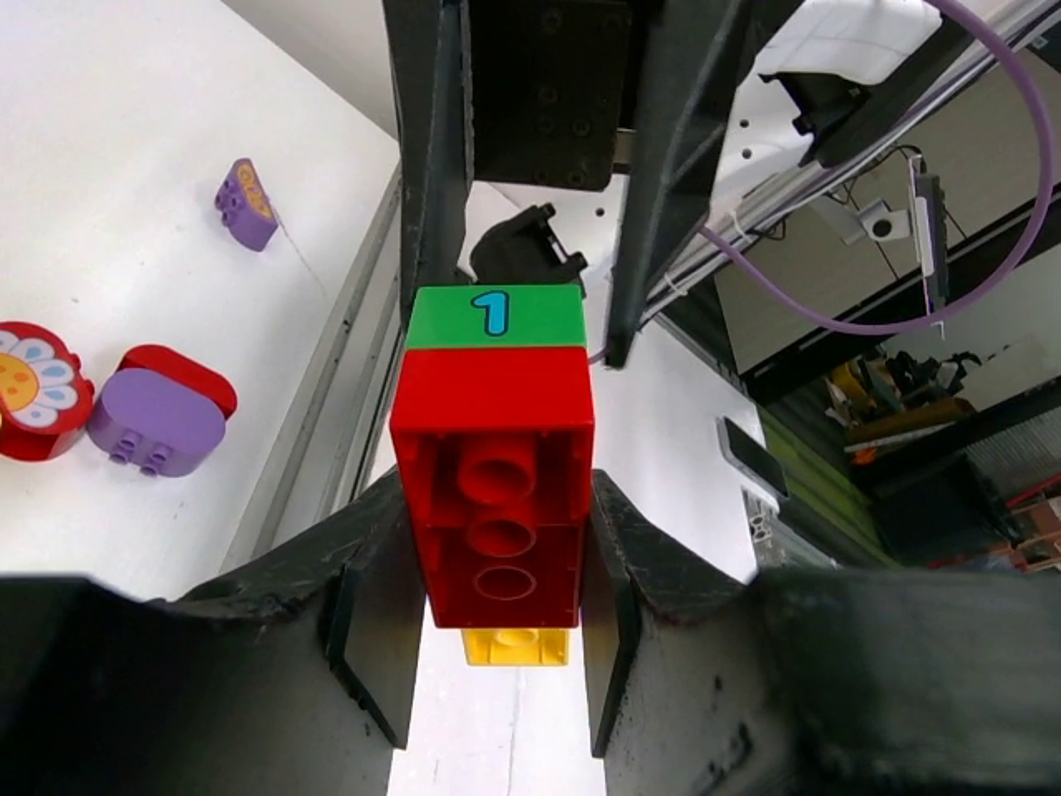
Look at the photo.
If the only one of the purple brick @ (153, 423) and the green brick @ (509, 315) left unmoved is the one nearest the lens, is the purple brick @ (153, 423) left unmoved?
no
After rotating this photo by 360 degrees, is the purple brick @ (153, 423) to the left or right of the green brick @ (509, 315)?
left
Which half of the picture would contain the purple brick @ (153, 423), left or right, after a flip that keeps the left and right edges where they are?
left
Which of the purple brick @ (153, 423) or the green brick @ (509, 315) could the wrist camera touch with a longer straight move?
the purple brick
If the green brick @ (509, 315) were tagged 'large' and the purple brick @ (153, 423) tagged 'small', would the tags be wrong?
yes
If a lidar swept both from the same distance, which of the purple brick @ (153, 423) or the green brick @ (509, 315) would it hit with fewer beams?
the green brick
